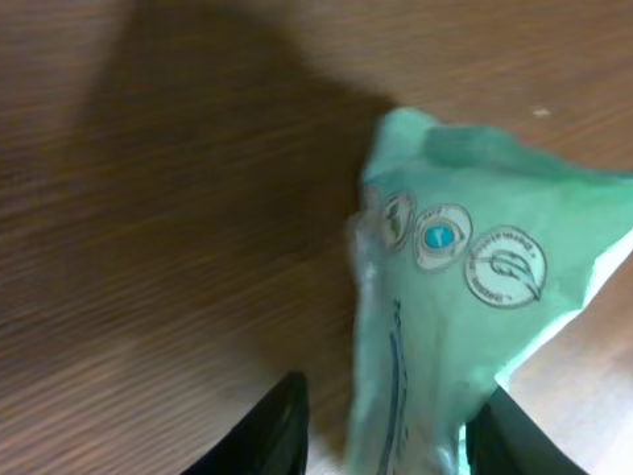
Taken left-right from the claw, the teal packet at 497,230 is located 0.9 in right.
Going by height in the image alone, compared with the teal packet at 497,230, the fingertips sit lower.
